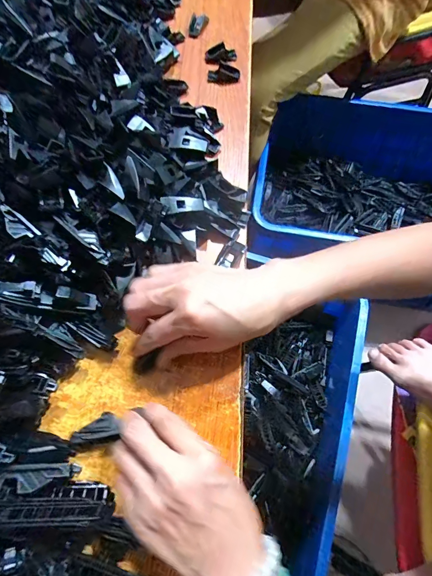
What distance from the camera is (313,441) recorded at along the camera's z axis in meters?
0.592

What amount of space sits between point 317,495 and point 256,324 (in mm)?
480

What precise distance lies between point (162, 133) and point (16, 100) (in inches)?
5.33

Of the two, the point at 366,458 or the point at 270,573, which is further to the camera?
the point at 366,458

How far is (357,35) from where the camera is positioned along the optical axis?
64.8 centimetres

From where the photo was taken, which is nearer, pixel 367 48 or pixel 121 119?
pixel 121 119

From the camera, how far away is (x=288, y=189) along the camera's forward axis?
80.3 centimetres

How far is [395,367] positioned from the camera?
0.481 metres

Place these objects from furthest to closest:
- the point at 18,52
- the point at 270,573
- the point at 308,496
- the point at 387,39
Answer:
the point at 387,39 > the point at 308,496 > the point at 18,52 > the point at 270,573

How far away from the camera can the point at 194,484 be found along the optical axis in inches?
7.53

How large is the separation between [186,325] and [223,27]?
0.459 metres

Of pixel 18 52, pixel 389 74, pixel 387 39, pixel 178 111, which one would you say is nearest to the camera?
pixel 18 52

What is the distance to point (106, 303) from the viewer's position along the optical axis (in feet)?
0.946

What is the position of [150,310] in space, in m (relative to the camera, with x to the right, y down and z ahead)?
(-0.048, 0.016, 0.243)

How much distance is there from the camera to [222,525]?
0.191m

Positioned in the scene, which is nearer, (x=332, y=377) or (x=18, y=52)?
(x=18, y=52)

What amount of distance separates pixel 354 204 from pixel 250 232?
262 millimetres

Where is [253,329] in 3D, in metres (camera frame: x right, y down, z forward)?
(0.027, 0.030, 0.240)

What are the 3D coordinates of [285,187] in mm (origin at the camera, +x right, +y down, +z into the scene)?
(171, -245, 809)

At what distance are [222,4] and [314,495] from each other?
30.94 inches

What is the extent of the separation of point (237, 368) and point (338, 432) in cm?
42.5

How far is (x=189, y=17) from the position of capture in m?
0.468

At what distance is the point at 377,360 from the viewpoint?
0.505m
